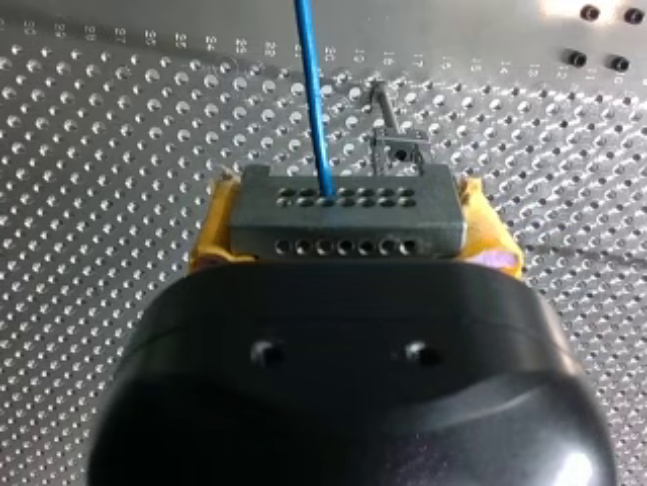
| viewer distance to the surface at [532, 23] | 0.402 metres |
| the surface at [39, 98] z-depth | 0.430 metres |
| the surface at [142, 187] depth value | 0.459 metres |
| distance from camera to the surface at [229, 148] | 0.445 metres |
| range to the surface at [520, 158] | 0.446 metres |
